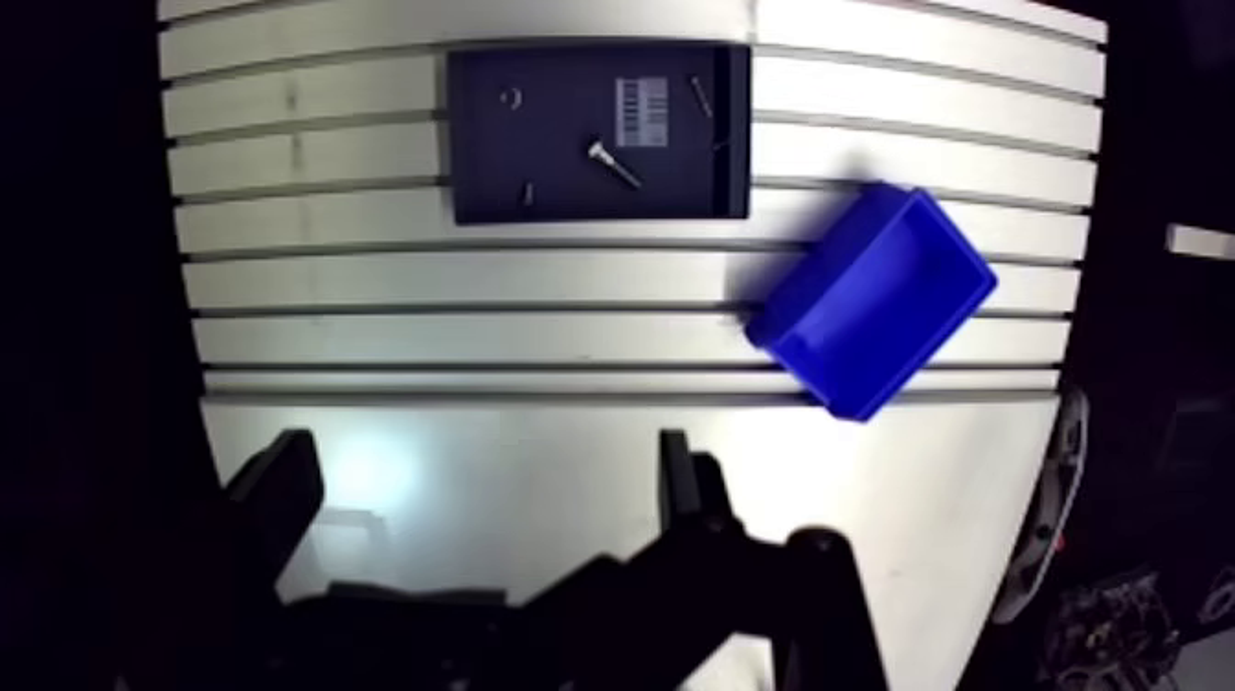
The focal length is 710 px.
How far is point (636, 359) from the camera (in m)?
0.560
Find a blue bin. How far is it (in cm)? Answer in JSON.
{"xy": [890, 282], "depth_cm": 53.6}
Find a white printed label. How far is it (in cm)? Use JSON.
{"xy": [640, 92], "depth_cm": 47.3}
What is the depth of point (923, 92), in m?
0.477
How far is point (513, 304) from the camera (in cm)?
54.6
